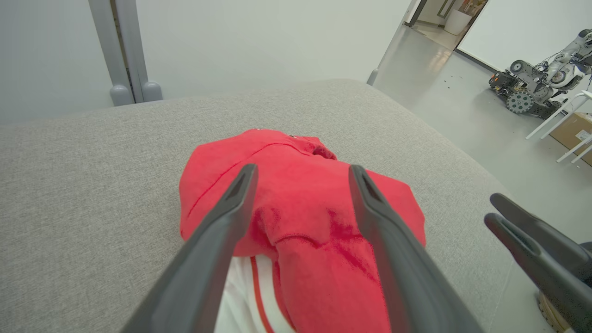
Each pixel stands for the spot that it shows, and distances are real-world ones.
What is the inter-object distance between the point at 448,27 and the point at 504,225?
5322 mm

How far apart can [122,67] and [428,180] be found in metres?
0.67

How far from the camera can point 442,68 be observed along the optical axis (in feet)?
8.07

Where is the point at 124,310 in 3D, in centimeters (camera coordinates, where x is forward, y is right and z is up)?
(15.0, -11.9, -10.5)

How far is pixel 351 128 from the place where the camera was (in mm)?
395

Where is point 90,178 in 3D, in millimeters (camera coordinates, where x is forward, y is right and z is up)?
(208, -195, -19)

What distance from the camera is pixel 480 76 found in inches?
105.68

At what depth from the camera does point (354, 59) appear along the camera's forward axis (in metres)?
0.93

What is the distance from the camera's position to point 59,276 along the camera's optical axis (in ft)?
0.50

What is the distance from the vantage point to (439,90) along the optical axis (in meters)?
1.95

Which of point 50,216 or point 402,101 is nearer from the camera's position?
point 50,216

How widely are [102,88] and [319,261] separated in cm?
64.3

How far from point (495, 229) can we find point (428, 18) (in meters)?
5.08

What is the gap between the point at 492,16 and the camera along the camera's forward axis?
2844 millimetres

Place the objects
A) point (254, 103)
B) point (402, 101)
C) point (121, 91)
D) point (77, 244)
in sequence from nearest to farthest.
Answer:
point (77, 244) → point (254, 103) → point (121, 91) → point (402, 101)

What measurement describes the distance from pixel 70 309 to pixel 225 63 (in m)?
0.62

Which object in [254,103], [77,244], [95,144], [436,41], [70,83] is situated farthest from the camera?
[436,41]

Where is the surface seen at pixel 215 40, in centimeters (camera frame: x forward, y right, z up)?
(57.7, -20.6, 30.6)

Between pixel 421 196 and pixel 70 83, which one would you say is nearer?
pixel 421 196

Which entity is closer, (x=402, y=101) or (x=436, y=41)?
(x=402, y=101)

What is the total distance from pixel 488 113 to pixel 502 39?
1830mm

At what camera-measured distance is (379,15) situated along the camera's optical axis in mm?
836

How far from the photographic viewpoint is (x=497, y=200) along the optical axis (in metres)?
0.17
